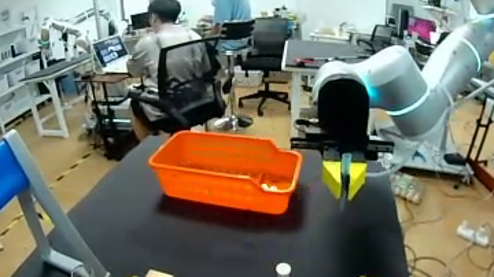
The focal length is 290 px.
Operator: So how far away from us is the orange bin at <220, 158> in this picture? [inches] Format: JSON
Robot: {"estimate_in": 26.1}
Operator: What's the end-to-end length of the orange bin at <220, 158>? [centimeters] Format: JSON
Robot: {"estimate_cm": 31.7}
